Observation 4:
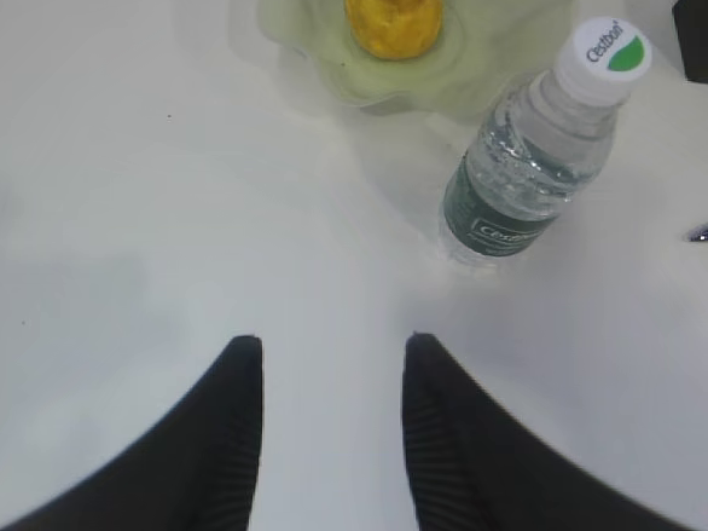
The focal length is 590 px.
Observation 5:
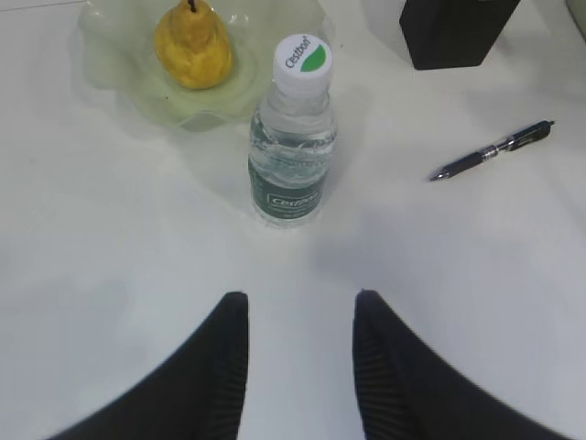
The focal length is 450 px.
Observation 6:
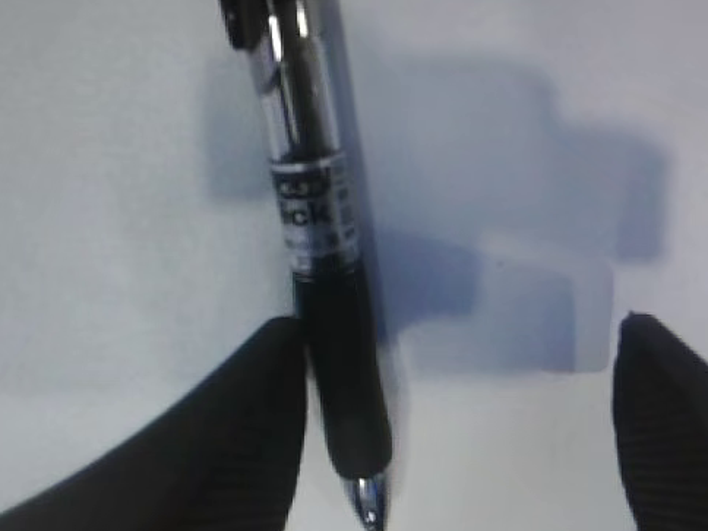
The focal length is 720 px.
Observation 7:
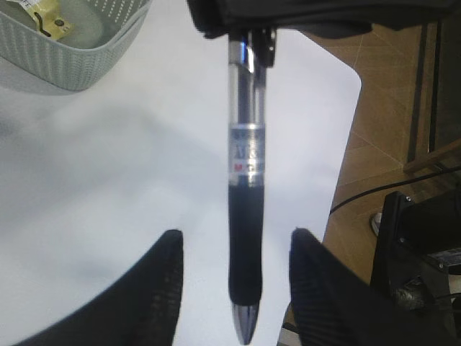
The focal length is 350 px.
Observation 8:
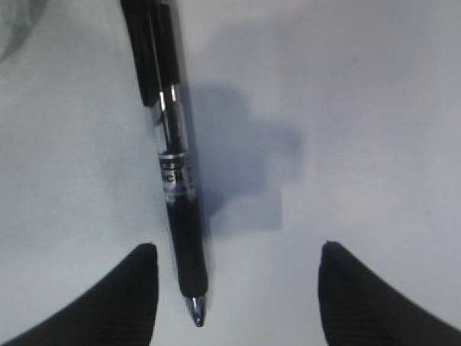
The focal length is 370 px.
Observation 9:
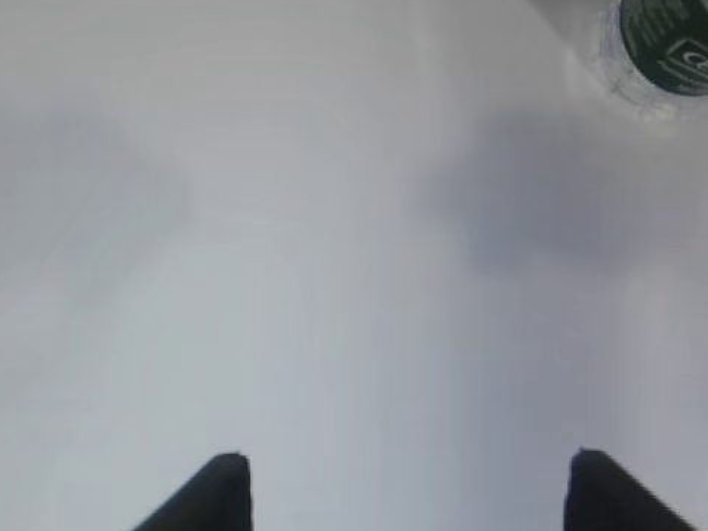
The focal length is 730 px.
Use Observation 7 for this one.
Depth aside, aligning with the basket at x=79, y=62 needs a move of six inches to the left and one inch up.
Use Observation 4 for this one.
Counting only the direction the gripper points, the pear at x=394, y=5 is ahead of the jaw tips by twelve inches.
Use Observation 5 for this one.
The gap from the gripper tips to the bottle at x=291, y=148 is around seven inches.
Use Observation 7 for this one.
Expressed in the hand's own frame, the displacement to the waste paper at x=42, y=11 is nine inches to the left, three inches up and fourteen inches forward.
